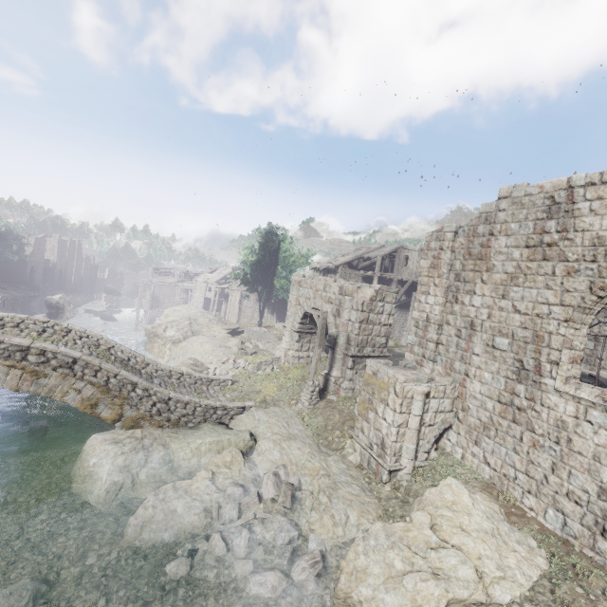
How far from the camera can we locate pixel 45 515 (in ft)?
30.3

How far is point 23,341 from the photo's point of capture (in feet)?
33.7

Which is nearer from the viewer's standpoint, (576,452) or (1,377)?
(576,452)

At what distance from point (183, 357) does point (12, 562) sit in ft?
59.6

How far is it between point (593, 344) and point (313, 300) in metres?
14.6

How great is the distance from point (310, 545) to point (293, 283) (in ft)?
51.6

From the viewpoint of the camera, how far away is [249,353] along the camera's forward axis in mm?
23625

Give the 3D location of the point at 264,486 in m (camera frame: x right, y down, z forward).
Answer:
(-1.30, 6.05, 10.06)

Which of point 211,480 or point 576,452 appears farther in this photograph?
point 211,480

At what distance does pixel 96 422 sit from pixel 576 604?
57.1 feet

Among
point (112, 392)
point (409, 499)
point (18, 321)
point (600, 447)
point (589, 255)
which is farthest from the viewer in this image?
point (18, 321)

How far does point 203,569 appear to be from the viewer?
773cm

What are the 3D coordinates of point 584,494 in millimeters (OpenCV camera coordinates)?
(7094, 4821, 7656)

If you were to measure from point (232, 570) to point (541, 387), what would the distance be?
9789 mm

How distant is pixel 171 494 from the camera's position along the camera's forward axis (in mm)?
9383

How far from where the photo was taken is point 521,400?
9.25 m

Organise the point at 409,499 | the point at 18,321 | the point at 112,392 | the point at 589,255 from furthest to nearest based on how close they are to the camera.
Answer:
the point at 18,321, the point at 112,392, the point at 409,499, the point at 589,255

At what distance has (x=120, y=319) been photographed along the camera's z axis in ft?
168

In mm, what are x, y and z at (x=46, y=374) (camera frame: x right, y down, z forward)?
(-9047, 2492, 10703)

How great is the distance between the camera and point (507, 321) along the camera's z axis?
32.1 feet

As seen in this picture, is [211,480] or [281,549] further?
[211,480]

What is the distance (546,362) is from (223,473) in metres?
10.8

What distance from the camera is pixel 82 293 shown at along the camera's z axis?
7925 centimetres
